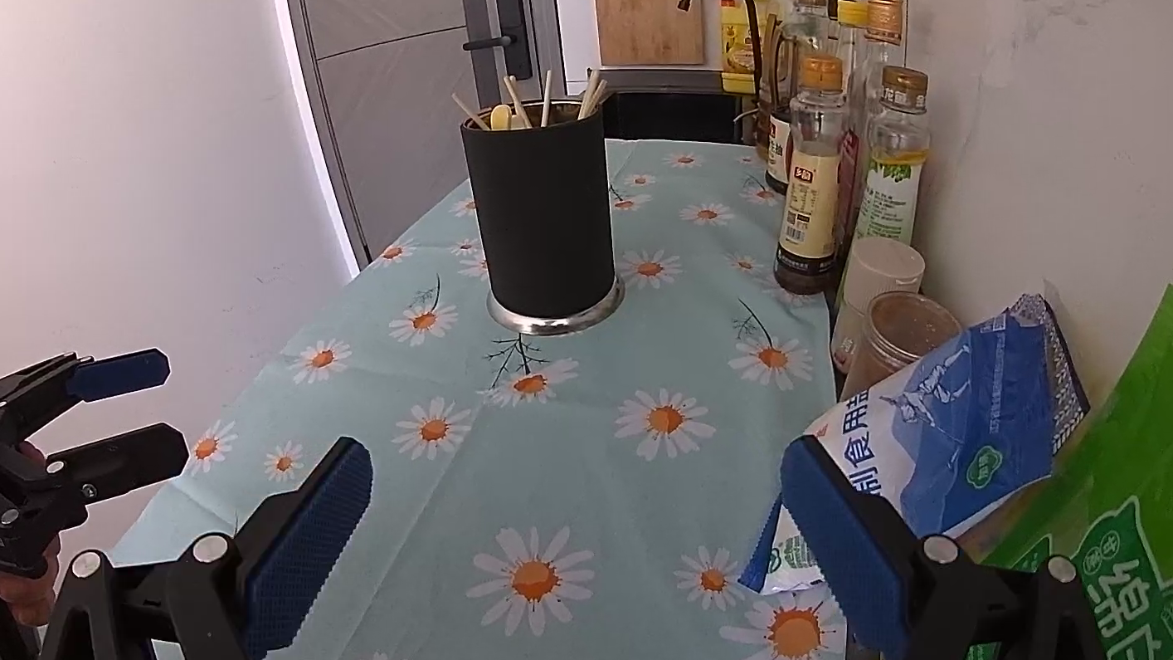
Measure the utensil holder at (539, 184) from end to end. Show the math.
Real span ≈ 19.4 cm
Edge pixels: (529, 104), (557, 333)
Span in pixels = sqrt((557 - 529)^2 + (333 - 104)^2) = 231 px
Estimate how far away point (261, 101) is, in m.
1.362
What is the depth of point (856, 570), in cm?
6.9
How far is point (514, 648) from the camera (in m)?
0.206
